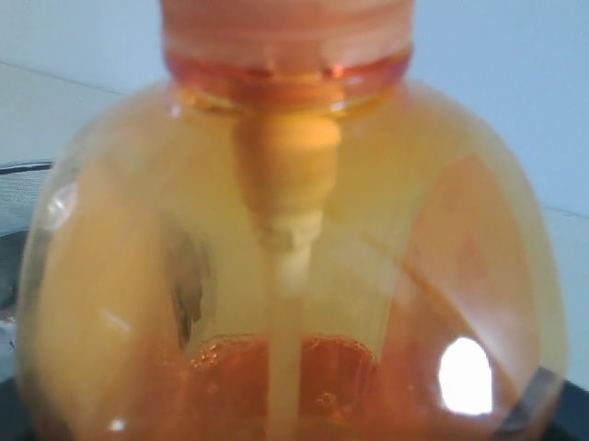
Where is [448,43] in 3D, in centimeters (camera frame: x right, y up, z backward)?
(12.8, 13.0, -37.5)

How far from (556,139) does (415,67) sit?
0.130 meters

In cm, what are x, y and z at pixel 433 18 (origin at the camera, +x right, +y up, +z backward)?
(11.4, 14.8, -37.0)

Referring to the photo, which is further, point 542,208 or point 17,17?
point 17,17

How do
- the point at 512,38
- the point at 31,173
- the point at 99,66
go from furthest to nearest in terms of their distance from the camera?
the point at 99,66, the point at 512,38, the point at 31,173

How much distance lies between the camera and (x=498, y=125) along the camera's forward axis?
39.5cm

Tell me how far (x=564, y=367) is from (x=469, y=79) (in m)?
0.229

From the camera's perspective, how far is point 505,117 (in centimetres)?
38.8

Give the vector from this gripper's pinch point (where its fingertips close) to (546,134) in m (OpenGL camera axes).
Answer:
(0.211, 0.088, -0.261)

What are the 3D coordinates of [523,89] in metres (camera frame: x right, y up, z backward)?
(0.186, 0.090, -0.369)

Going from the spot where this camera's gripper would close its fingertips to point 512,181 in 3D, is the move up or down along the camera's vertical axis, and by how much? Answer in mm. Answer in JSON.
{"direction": "up", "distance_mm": 50}

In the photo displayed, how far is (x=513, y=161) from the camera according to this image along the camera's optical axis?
1.336ft

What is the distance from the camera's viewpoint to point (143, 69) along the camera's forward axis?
0.530 metres

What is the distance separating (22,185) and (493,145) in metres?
0.373

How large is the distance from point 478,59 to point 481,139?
74mm

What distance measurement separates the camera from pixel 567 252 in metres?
0.361

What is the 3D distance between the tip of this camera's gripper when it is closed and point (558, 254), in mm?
317

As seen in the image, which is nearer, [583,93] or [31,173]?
[31,173]

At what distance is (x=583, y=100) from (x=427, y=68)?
0.122m

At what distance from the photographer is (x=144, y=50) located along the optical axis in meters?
0.514

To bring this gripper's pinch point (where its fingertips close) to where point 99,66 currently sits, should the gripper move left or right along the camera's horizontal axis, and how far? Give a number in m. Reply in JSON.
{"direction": "left", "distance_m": 0.236}

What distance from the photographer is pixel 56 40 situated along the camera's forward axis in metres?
0.572

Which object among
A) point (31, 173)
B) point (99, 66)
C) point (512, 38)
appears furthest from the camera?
point (99, 66)

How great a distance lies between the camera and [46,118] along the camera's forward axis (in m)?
0.514

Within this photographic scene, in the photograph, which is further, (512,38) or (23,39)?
(23,39)

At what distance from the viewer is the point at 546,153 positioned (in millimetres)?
390

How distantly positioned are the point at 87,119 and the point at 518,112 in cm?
42.8
